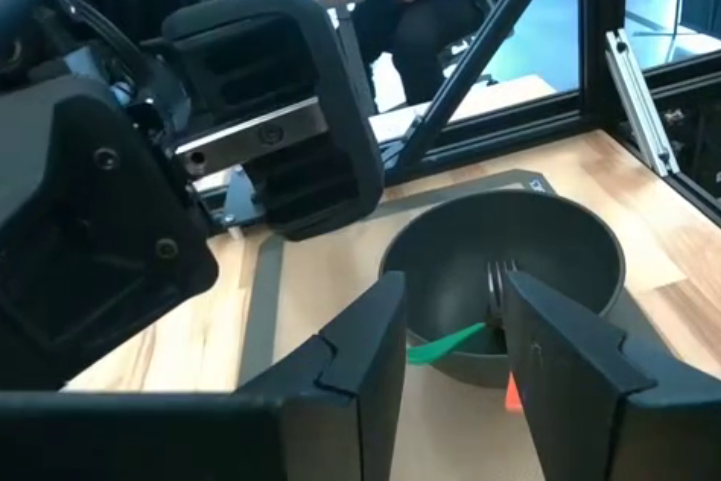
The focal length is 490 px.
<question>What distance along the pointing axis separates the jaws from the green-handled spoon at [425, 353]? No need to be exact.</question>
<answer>12 cm</answer>
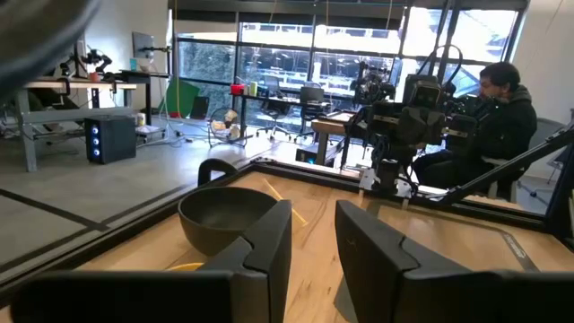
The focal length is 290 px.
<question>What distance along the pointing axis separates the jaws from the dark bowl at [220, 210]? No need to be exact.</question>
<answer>35 cm</answer>
